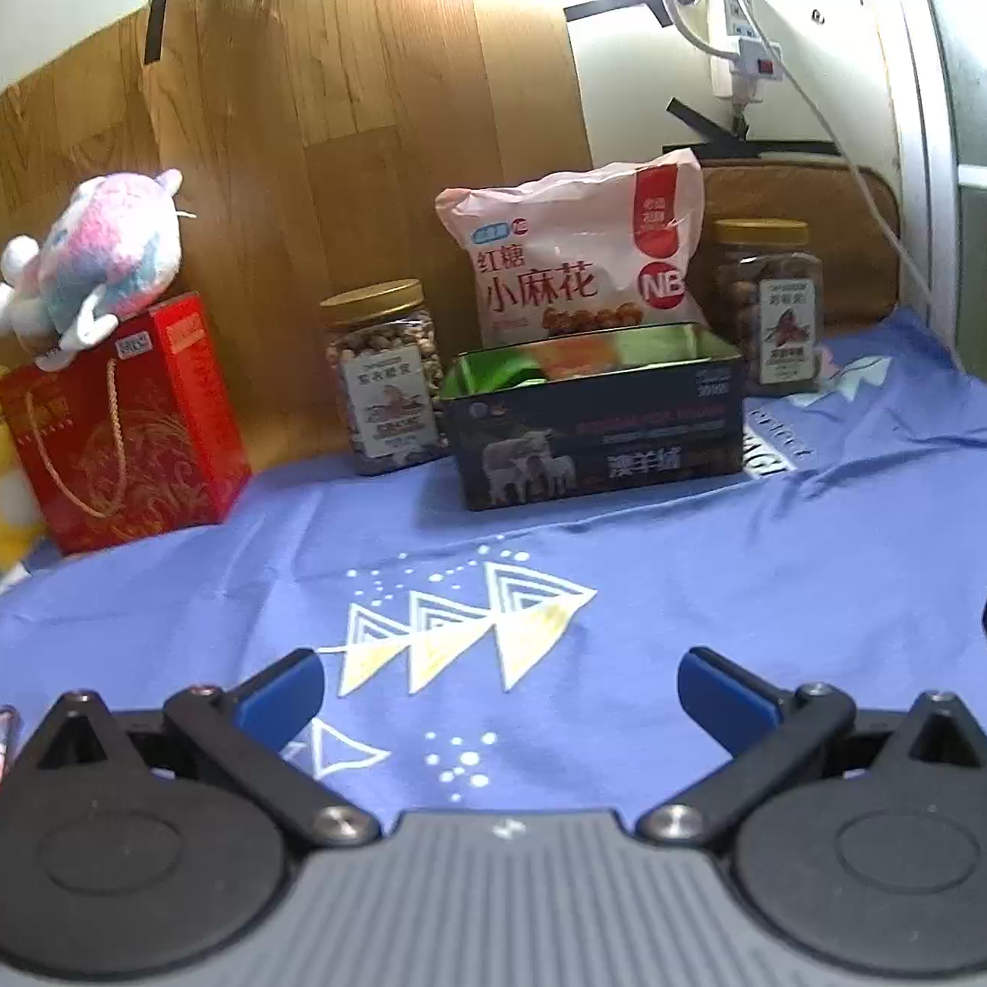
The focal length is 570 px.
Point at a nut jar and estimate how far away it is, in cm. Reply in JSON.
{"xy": [382, 354], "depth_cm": 44.1}
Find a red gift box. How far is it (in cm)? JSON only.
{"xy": [129, 447], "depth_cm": 40.9}
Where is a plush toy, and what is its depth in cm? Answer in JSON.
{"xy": [108, 258], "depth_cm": 31.8}
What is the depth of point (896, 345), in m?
0.499
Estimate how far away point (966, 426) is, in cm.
36.5
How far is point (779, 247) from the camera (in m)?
0.422
